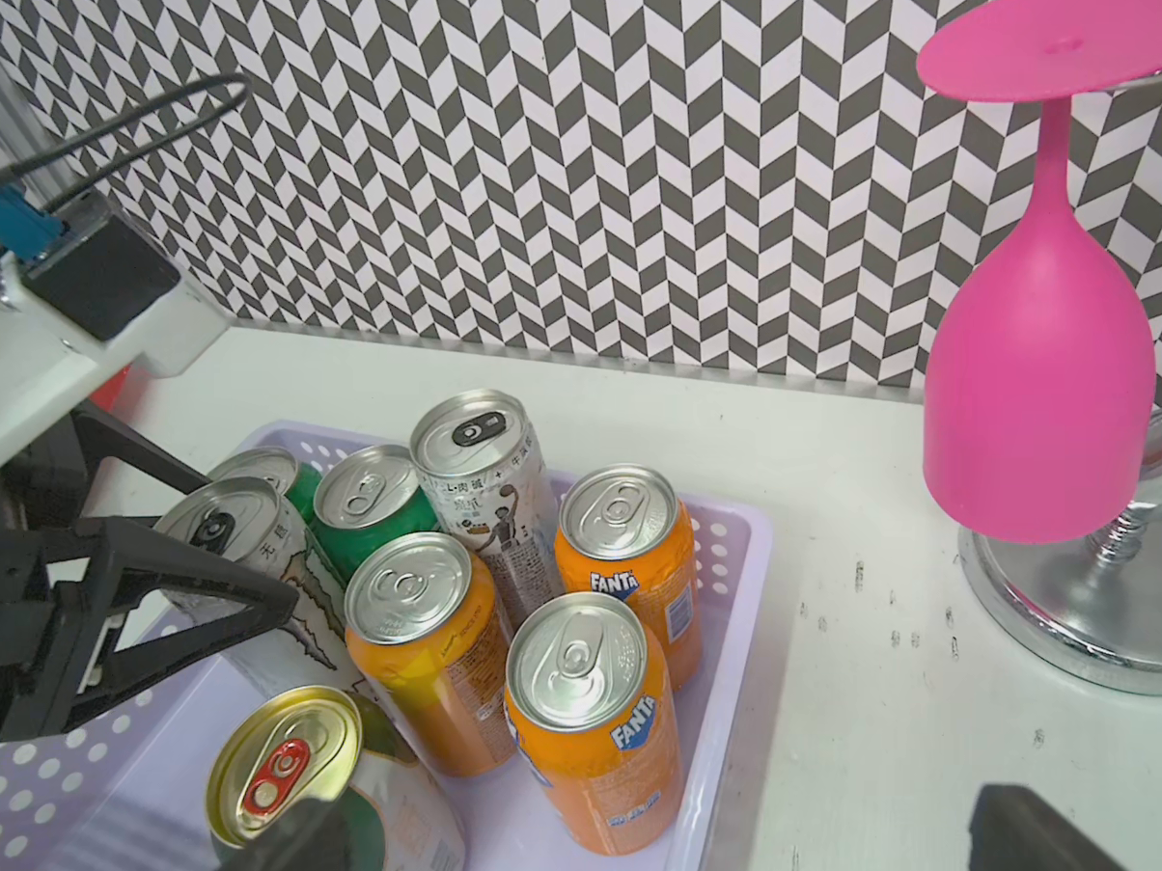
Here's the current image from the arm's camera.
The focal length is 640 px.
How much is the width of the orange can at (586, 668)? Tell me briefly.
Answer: The orange can at (586, 668) is approximately 61mm in width.
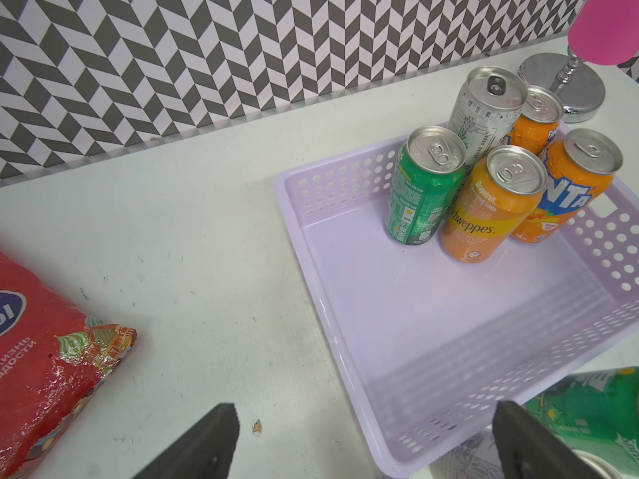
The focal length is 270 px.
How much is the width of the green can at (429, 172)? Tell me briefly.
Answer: The green can at (429, 172) is approximately 59mm in width.
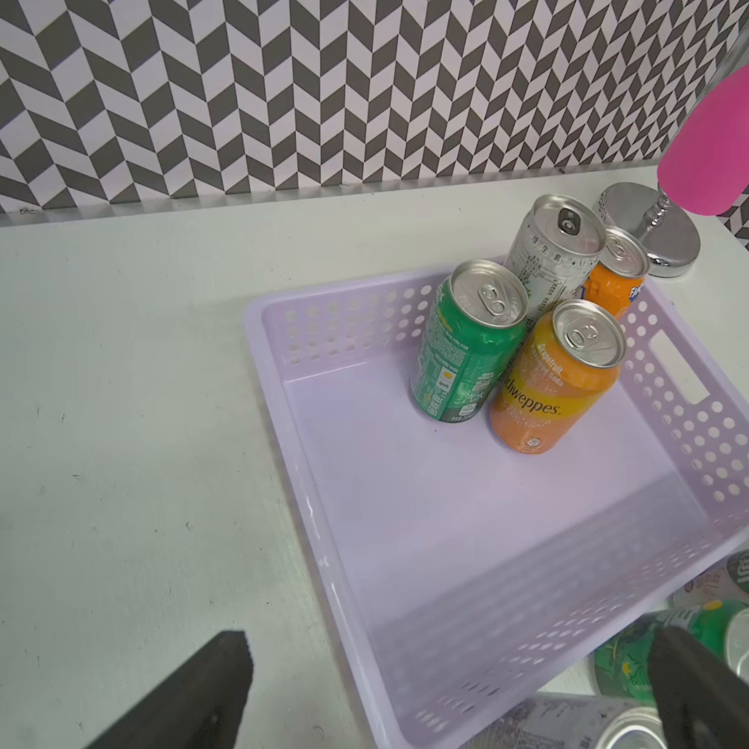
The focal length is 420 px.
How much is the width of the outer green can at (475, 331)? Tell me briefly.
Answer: The outer green can at (475, 331) is approximately 61mm in width.
